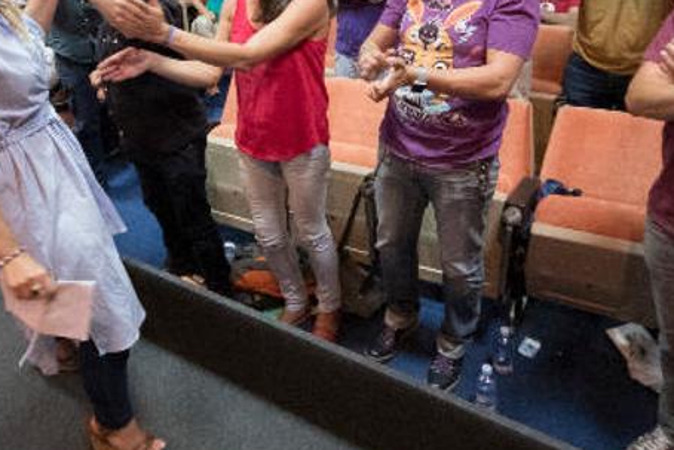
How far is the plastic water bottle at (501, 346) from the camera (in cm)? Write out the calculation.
Edge pixels: (503, 324), (501, 374)
True size ≈ 18.0 cm
Apparent size = sqrt((503 - 501)^2 + (374 - 324)^2) = 50 px
Focal length ≈ 660 px
Depth = focal length * true size / apparent size = 660 * 18.0 / 50 = 237.6 cm
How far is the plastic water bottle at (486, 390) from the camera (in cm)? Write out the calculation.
Edge pixels: (492, 364), (483, 408)
True size ≈ 14.9 cm
Apparent size = sqrt((492 - 483)^2 + (408 - 364)^2) = 45 px
Depth = focal length * true size / apparent size = 660 * 14.9 / 45 = 218.5 cm
